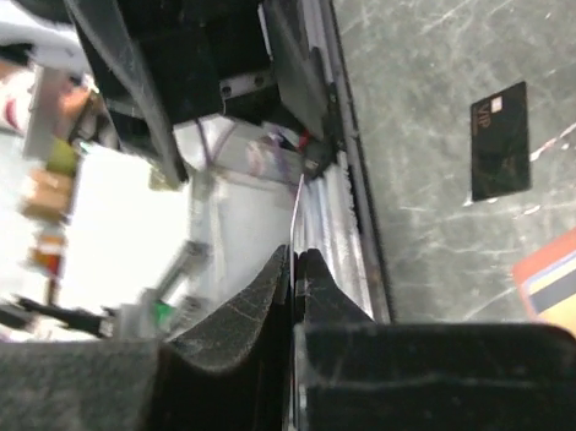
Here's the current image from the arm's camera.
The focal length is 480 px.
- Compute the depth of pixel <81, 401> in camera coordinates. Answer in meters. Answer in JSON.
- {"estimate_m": 0.033}
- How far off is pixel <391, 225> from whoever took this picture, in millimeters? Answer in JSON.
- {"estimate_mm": 455}
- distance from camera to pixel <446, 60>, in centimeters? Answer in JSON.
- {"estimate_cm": 42.8}
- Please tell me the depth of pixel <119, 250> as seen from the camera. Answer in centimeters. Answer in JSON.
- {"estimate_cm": 250.1}
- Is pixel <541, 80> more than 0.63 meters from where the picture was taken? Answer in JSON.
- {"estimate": false}
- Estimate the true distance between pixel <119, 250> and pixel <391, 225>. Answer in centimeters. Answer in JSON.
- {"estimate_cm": 226.2}
